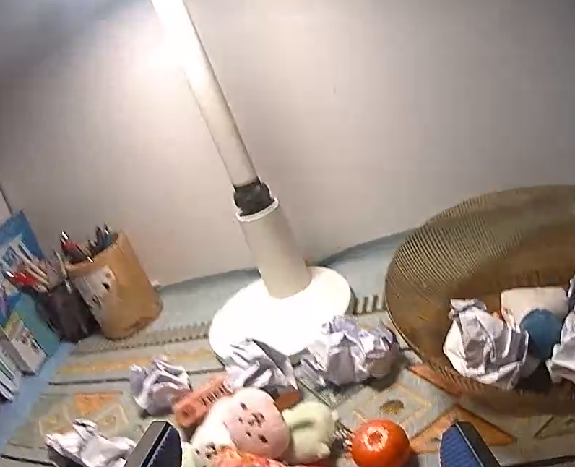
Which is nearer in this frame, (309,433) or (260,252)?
(309,433)

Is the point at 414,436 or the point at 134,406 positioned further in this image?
the point at 134,406

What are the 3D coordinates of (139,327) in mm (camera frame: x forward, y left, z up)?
(568, 200, -121)

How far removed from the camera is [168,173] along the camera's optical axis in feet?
1.78

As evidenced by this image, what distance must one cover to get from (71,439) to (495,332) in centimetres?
38.1

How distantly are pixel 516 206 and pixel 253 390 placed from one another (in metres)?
0.30

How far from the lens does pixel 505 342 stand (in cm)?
26.6

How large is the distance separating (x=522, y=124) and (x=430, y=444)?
1.087 feet

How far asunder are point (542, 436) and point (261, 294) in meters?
0.34

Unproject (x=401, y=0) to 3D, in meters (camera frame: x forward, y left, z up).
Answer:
(0.387, -0.106, 0.234)

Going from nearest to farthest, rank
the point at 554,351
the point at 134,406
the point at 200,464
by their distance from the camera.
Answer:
the point at 554,351 < the point at 200,464 < the point at 134,406

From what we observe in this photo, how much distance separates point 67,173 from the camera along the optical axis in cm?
57.6

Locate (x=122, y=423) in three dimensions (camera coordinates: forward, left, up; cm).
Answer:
(40.9, 17.5, -19.1)

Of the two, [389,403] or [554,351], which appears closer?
[554,351]

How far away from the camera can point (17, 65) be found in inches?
20.15

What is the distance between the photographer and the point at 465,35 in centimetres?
38.7

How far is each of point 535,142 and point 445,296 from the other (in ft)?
0.66

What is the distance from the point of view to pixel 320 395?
357mm

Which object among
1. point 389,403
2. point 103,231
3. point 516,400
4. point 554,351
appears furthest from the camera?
point 103,231

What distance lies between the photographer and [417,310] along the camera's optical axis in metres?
0.35

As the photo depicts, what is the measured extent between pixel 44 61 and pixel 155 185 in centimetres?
24.0

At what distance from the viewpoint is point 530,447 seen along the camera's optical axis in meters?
0.24

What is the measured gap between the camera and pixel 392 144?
1.514ft
